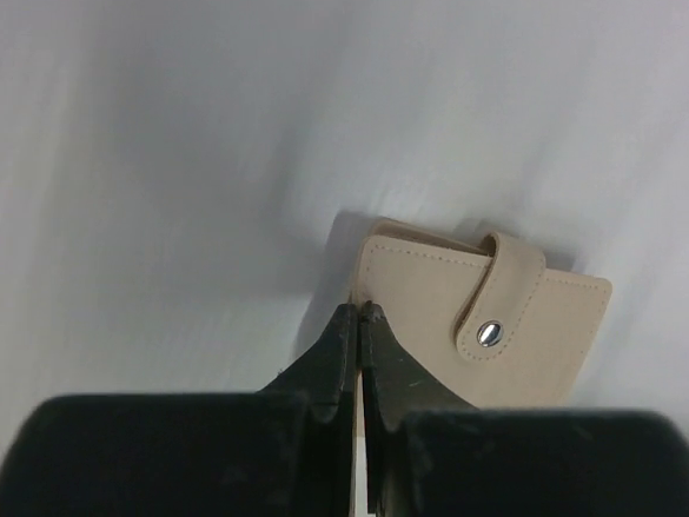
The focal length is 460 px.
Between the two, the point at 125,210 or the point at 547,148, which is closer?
the point at 125,210

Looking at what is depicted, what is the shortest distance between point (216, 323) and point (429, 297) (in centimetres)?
7.1

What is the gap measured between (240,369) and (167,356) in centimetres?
2.4

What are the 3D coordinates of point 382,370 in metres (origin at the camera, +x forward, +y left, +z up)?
(0.090, -0.007, -0.022)

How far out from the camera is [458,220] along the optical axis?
0.532 ft

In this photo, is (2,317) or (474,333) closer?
(2,317)

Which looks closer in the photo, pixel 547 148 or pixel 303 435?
pixel 303 435

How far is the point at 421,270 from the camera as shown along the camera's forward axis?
15.1 centimetres

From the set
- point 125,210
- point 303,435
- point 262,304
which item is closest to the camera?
point 303,435

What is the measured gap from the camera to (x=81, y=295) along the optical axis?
138 mm

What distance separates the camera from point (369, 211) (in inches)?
5.99

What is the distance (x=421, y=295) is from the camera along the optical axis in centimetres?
15.3

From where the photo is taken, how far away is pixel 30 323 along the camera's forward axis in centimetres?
13.6

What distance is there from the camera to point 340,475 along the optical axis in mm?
55

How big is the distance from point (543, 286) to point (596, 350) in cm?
6.8

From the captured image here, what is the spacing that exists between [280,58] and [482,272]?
93mm

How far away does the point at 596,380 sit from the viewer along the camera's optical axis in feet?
0.699

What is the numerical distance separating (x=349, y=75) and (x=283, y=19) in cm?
2.4

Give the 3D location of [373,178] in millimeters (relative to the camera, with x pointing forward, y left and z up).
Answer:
(149, -10, 26)

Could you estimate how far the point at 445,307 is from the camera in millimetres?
157

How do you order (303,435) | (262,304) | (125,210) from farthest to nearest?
(262,304), (125,210), (303,435)

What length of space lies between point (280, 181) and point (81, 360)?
8.3 cm

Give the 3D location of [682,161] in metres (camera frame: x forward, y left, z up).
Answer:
(0.181, -0.137, 0.039)
